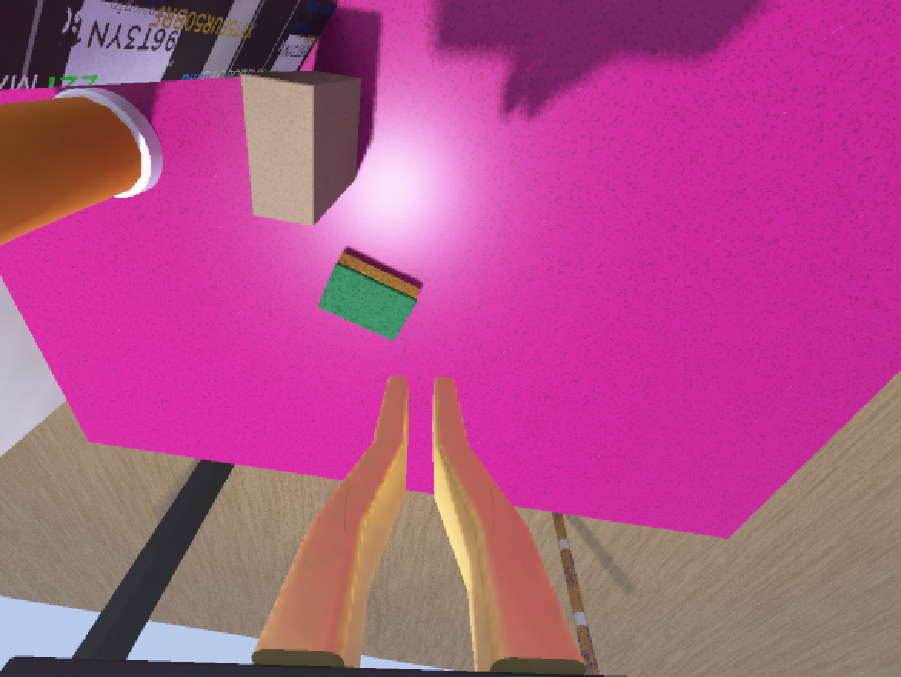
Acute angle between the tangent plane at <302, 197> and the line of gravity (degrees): 90°
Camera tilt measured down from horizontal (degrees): 54°
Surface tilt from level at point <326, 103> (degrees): 90°
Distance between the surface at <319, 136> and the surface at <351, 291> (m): 0.175 m
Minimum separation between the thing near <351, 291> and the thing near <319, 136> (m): 0.074 m
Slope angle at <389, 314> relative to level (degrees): 0°
